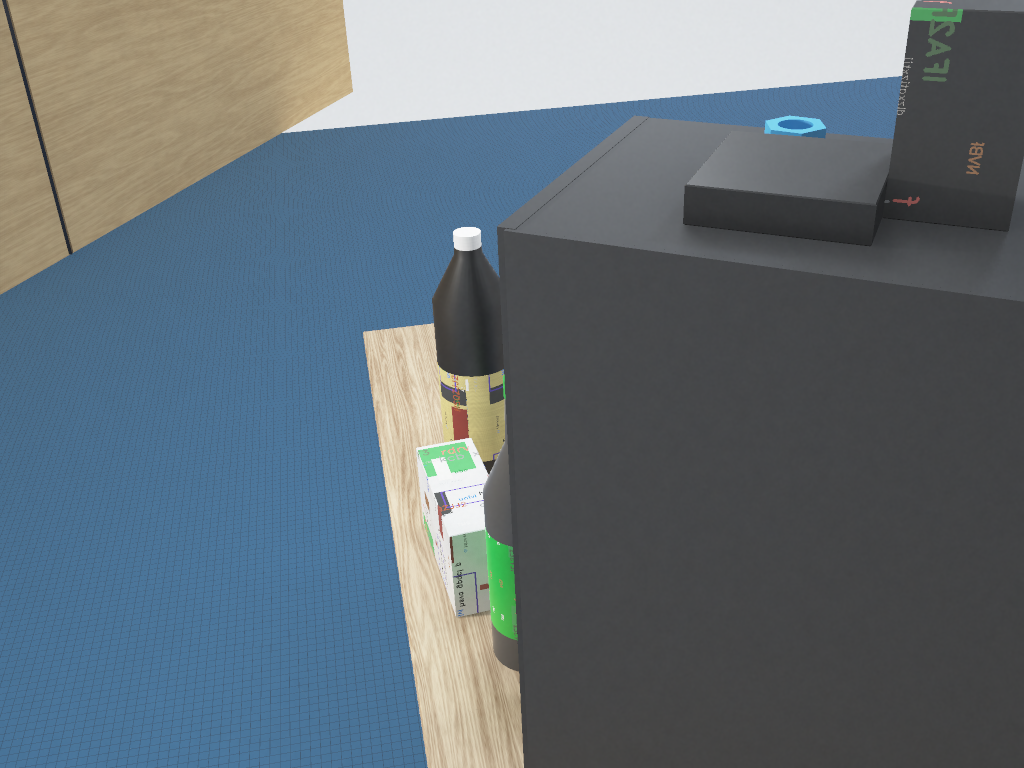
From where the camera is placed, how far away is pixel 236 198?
4765 millimetres

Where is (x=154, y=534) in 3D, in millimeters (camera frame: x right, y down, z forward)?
(-882, 371, 2649)

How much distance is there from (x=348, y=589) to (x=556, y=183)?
1.85 metres

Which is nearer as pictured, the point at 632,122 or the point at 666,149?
the point at 666,149

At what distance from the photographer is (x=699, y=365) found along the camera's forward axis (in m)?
0.65

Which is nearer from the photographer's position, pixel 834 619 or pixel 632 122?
pixel 834 619

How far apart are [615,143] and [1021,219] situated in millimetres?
291

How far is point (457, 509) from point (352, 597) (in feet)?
4.66

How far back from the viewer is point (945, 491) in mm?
618

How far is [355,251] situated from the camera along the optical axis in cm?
417.7

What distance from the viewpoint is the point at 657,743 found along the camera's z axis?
82.0 centimetres

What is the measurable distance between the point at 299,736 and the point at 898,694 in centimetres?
159.5

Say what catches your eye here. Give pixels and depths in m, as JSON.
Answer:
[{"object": "box", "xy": [791, 187], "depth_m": 0.635}]

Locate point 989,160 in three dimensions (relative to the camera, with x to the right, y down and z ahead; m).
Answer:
(0.273, -0.128, 0.615)

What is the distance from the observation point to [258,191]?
15.860 feet

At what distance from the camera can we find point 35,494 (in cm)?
282.0

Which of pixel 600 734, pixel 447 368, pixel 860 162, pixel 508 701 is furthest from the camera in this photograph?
pixel 447 368

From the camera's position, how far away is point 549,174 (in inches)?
191.98
